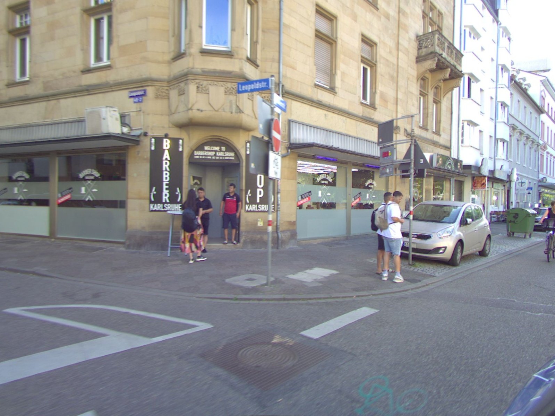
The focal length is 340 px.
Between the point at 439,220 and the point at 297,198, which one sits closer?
the point at 439,220

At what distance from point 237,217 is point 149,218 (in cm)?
243

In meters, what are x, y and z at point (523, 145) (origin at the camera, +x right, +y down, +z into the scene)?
(23.39, -5.70, 33.44)

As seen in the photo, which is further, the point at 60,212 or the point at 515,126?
the point at 515,126

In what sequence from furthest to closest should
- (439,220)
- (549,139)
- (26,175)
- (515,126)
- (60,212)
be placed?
(549,139) > (515,126) > (26,175) > (60,212) > (439,220)

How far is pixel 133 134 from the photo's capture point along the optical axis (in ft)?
30.2

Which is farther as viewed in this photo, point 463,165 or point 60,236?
point 463,165

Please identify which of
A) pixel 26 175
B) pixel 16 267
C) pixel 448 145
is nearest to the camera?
pixel 16 267

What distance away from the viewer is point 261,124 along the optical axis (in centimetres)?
551

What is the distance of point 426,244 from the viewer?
343 inches

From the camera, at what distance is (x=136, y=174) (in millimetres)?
9514

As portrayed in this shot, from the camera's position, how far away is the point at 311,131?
11047 millimetres

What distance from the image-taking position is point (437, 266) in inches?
328

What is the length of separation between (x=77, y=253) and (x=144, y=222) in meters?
1.83

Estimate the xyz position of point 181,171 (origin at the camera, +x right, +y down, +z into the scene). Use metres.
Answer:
(-2.67, -0.99, 9.50)

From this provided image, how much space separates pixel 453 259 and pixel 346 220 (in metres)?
4.52

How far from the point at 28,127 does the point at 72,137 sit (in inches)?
137

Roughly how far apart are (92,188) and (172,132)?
10.3 ft

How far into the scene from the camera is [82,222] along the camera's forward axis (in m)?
10.4

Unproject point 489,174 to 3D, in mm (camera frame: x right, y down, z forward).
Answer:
(13559, -2051, 22466)

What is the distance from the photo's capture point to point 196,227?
780cm

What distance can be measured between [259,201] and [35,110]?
26.3ft

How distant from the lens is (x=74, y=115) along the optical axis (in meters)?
10.3
